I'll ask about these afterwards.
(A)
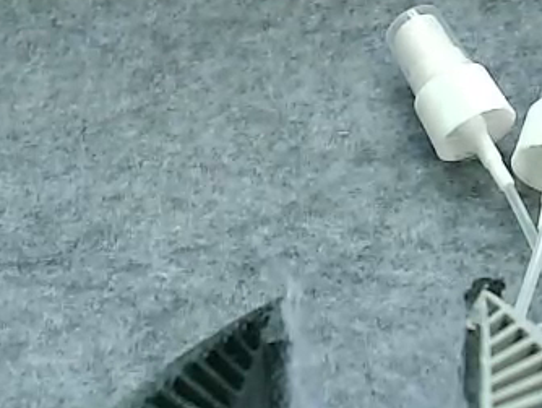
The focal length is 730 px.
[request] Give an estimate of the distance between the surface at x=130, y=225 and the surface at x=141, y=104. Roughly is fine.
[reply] I get 4 cm.
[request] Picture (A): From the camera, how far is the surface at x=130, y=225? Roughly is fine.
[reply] The camera is 22 cm from the surface at x=130, y=225.
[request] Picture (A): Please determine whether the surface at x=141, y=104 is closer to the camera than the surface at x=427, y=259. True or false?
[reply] False.
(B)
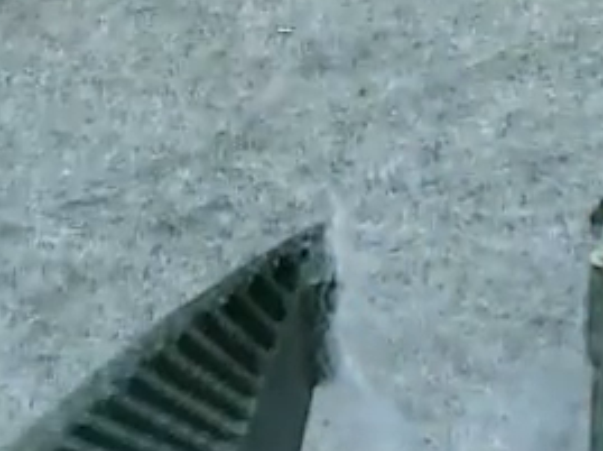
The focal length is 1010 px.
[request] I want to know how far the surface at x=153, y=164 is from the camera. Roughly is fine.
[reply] 22 cm, roughly.
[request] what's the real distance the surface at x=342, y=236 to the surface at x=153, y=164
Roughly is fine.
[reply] They're about 4 cm apart.
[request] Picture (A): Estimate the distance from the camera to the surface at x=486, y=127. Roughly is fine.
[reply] Around 19 cm.
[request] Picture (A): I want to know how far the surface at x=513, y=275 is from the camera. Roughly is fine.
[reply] It's 18 cm away.
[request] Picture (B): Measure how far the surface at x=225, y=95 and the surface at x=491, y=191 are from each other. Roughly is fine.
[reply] Close to 6 cm.
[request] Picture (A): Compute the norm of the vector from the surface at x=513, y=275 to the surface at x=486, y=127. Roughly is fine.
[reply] Somewhere around 4 cm.
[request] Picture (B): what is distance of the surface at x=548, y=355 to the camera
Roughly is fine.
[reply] It's about 19 cm away.
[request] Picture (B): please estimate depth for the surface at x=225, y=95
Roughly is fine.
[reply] I'd say 22 cm.
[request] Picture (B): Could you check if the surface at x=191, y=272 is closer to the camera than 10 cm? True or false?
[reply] False.
